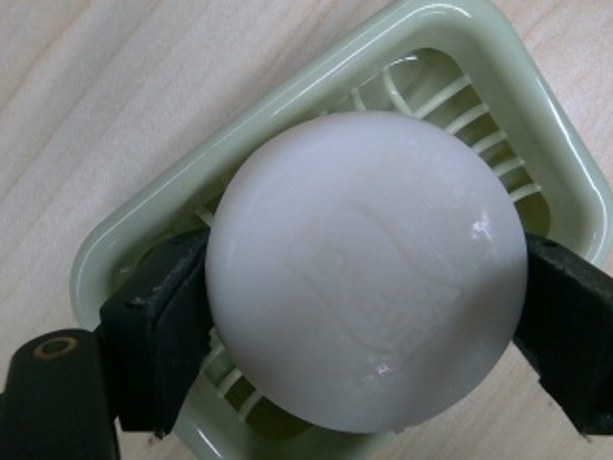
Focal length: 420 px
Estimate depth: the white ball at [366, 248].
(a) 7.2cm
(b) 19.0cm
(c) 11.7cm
a
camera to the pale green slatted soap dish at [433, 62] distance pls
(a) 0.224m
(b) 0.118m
b
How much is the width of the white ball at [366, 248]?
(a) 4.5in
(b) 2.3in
b
